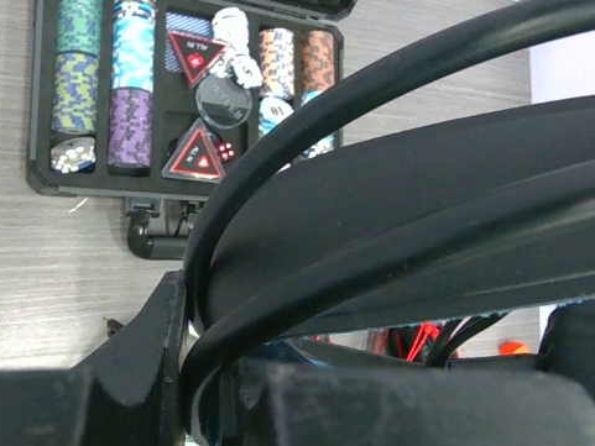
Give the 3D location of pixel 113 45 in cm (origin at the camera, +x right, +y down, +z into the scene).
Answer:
(-17.2, -16.7, 47.6)

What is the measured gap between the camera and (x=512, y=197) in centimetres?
6.9

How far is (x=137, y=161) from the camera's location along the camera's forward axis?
47.0 cm

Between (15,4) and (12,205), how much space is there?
0.649 feet

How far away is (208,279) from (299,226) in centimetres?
2.7

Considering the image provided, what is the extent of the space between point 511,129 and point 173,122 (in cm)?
46.2

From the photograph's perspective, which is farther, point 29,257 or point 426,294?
point 29,257

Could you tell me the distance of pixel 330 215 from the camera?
93 millimetres

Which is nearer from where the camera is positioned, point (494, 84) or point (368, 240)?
point (368, 240)

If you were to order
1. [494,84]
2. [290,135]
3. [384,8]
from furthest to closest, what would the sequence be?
1. [494,84]
2. [384,8]
3. [290,135]

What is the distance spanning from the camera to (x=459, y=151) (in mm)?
89

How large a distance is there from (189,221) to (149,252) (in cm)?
5.2

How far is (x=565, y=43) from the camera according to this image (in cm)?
87.3

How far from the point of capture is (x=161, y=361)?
0.260ft

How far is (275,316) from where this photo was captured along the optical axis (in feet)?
0.260

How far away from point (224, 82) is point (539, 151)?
18.87 inches

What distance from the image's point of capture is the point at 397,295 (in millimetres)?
81

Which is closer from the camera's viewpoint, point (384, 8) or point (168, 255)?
point (168, 255)

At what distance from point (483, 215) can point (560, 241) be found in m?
0.011

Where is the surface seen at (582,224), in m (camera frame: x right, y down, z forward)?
(0.033, 0.000, 0.069)

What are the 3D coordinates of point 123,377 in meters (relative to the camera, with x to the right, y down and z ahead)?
(-0.024, 0.022, 0.072)

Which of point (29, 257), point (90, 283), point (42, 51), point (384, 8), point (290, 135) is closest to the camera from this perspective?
point (290, 135)

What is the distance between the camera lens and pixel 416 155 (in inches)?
3.64
